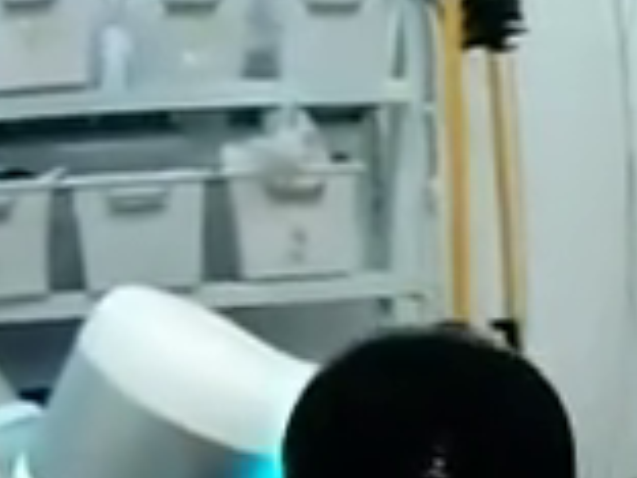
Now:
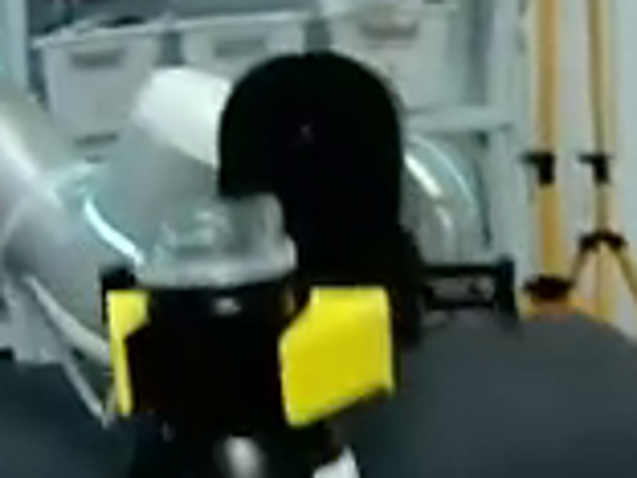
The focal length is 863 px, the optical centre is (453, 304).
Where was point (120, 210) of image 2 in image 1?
[56, 470]
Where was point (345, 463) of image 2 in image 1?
moved
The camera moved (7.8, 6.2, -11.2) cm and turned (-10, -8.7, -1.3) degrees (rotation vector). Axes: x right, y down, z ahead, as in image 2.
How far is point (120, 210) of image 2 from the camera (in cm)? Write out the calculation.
Same point in image 1: (56, 470)
Lens distortion: too large to triangulate
Depth ≈ 43.7 cm
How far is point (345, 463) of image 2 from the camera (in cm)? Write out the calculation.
Same point in image 1: it moved, so can't triangulate
Depth ≈ 21.8 cm
